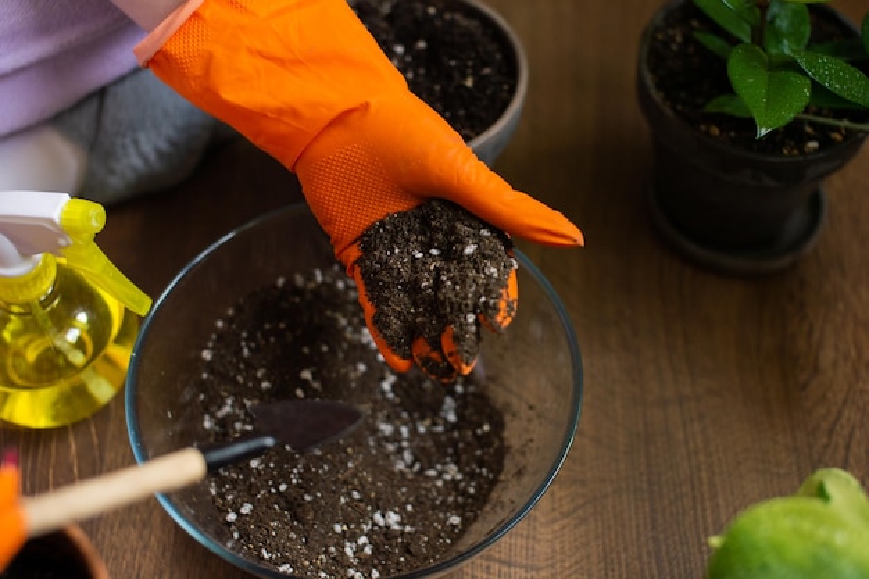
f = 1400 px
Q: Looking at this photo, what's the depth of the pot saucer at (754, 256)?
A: Somewhere near 38.2 inches.
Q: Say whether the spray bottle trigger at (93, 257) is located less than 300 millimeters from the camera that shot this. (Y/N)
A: N
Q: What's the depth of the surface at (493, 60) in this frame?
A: Maybe 37.3 inches.
